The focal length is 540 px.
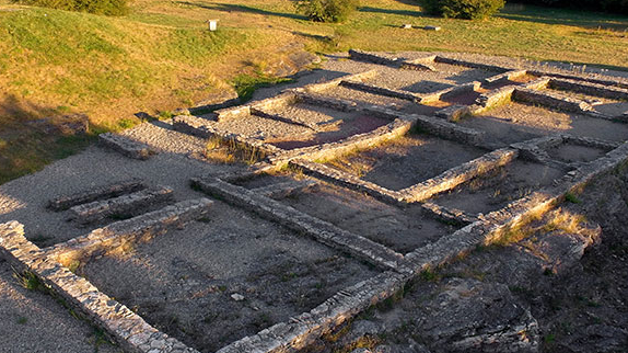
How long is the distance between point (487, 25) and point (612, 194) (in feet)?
77.3

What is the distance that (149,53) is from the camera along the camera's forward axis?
18286 mm

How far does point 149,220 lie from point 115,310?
91.1 inches

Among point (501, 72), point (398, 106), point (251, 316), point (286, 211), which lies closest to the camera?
point (251, 316)

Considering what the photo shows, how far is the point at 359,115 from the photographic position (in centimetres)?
1459

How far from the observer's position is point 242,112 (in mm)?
14488

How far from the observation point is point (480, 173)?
35.8 ft

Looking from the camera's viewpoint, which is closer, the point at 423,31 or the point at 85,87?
the point at 85,87

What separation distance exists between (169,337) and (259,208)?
3.37 metres

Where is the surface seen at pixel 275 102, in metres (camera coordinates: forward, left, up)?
(15.01, 1.10, 2.11)

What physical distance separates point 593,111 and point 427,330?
1136 centimetres

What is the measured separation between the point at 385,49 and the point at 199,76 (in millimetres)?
9497

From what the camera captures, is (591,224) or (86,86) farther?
(86,86)

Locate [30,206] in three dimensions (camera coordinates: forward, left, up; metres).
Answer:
(9.49, 4.99, -0.51)

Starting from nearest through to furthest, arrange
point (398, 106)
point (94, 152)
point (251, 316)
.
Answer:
1. point (251, 316)
2. point (94, 152)
3. point (398, 106)

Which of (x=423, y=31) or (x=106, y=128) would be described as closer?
(x=106, y=128)

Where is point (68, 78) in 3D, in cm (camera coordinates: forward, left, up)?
(1538, 715, 287)

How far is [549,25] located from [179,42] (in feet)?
79.3

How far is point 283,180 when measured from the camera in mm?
10338

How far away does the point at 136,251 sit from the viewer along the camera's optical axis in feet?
26.7

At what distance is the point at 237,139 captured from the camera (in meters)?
12.0

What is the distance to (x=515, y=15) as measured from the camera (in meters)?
36.9

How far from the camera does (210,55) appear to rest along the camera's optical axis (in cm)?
2003
